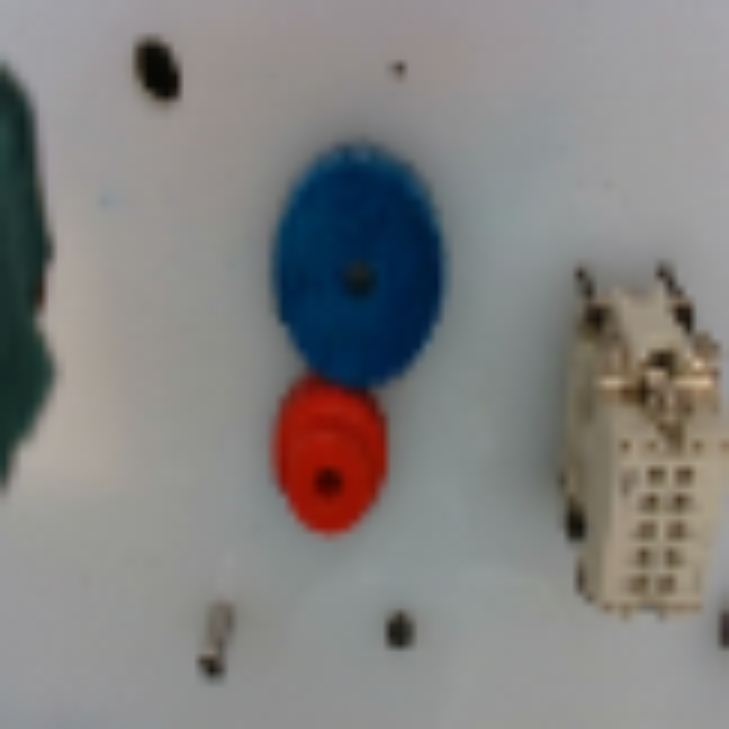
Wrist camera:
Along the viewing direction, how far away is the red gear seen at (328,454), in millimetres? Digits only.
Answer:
291
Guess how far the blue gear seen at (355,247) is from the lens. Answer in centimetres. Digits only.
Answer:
26.4
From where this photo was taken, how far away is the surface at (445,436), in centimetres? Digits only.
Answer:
31.1
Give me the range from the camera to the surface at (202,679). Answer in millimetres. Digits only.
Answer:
376
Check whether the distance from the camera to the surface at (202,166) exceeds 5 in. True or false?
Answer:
True
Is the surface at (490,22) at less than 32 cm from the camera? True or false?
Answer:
True
